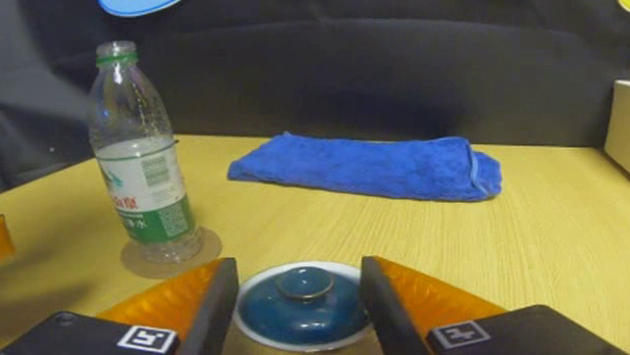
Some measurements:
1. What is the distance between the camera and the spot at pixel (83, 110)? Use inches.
21.5 in
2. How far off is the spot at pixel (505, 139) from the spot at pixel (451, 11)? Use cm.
24.9 cm
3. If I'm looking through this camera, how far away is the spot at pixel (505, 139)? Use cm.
43.8 cm
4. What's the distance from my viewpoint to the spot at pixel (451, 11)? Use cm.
34.0 cm
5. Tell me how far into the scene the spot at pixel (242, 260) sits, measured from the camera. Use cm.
23.3 cm
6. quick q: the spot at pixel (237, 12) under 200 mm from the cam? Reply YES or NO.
NO
